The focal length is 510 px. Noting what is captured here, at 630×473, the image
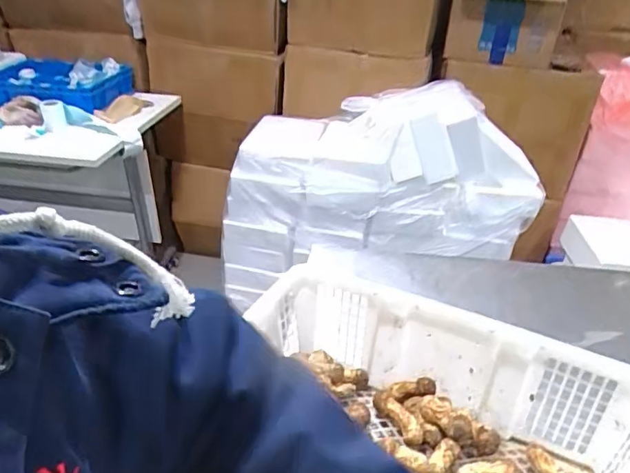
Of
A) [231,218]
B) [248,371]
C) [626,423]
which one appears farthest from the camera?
[231,218]

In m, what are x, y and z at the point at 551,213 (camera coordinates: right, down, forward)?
(0.889, -0.087, 1.905)

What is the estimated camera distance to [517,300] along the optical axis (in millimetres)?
955

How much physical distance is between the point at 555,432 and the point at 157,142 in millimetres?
1851

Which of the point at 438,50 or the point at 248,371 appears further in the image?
the point at 438,50

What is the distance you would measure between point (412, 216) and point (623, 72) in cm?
100.8

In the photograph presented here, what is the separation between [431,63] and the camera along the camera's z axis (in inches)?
65.78

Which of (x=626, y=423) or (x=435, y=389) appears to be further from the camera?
(x=435, y=389)

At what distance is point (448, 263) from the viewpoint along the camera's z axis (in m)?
1.03

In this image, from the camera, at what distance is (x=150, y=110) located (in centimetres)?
191.4

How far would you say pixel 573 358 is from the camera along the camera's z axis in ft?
2.00

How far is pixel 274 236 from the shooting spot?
67.17 inches

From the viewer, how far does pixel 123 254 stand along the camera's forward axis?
203 mm

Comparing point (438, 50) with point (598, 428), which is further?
point (438, 50)

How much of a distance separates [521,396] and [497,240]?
0.99 meters

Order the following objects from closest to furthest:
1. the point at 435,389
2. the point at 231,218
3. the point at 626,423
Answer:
the point at 626,423 < the point at 435,389 < the point at 231,218

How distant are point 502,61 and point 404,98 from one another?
1.322ft

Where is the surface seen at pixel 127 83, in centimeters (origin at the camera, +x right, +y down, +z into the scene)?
(-81.7, -66.7, 220.8)

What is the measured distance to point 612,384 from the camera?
1.941 feet

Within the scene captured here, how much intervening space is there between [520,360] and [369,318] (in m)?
0.20

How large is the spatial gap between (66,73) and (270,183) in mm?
938

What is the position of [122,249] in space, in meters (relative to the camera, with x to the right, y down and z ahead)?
(-0.076, 0.005, 0.201)

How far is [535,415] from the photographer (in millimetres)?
658
